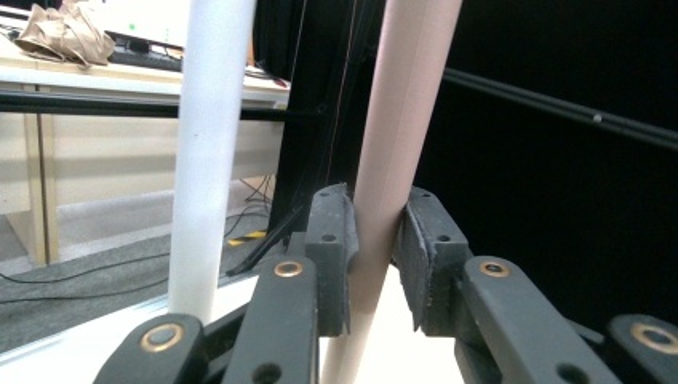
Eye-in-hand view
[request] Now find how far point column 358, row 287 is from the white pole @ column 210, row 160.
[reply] Around 6.6 centimetres
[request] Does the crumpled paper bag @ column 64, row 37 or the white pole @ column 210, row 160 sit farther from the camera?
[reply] The crumpled paper bag
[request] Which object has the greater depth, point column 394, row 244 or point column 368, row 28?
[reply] Point column 368, row 28
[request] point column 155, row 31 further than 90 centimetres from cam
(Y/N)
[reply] Y
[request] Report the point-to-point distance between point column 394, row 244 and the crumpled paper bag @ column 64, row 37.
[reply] Around 137.1 centimetres
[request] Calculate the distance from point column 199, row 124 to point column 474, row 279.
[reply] Around 9.4 centimetres
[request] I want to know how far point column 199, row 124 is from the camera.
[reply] Around 11.3 centimetres
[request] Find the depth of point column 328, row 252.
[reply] Around 7.7 centimetres
